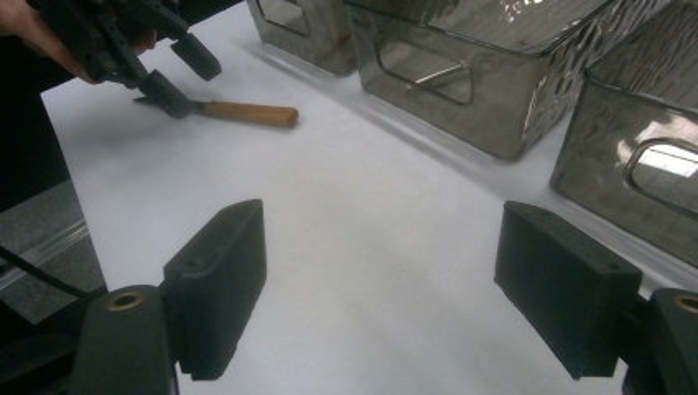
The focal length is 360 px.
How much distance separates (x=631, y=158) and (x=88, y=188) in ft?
1.214

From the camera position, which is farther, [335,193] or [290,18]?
[290,18]

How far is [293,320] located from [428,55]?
0.176 m

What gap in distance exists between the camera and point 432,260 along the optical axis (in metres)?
0.198

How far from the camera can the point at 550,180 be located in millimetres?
210

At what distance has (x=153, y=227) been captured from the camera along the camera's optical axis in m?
0.252

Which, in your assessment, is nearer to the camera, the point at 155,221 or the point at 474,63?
the point at 474,63

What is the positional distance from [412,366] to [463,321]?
33 millimetres

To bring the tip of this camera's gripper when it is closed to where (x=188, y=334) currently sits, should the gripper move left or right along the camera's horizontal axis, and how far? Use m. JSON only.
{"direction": "left", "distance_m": 0.039}

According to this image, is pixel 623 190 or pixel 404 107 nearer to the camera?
pixel 623 190

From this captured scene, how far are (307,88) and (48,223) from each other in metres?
1.387

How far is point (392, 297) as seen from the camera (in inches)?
7.44

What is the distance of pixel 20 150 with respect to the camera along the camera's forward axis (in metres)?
1.106

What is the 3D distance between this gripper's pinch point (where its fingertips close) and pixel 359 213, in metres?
0.116

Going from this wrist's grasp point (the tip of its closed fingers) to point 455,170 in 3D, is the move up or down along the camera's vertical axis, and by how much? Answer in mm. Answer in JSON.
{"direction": "up", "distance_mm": 25}

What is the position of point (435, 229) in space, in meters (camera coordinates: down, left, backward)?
(0.019, -0.051, -0.211)

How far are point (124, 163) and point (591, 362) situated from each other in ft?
1.130

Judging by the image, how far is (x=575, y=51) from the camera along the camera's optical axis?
19.5 cm

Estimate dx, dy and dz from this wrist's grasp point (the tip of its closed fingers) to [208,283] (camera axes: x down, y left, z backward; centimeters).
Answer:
(0.9, 3.5, 4.7)

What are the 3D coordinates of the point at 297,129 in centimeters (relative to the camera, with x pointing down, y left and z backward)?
(-5.6, 4.2, -29.5)

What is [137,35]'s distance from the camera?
0.989 feet

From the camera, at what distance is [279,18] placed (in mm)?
347

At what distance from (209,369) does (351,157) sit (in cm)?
20.5

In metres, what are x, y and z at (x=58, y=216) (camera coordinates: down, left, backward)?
(0.067, 1.031, -1.262)

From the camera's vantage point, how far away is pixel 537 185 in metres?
0.217

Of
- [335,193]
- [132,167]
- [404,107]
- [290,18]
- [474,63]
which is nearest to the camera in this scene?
[474,63]

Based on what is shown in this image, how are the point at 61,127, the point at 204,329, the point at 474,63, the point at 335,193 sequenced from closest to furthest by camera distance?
1. the point at 204,329
2. the point at 474,63
3. the point at 335,193
4. the point at 61,127
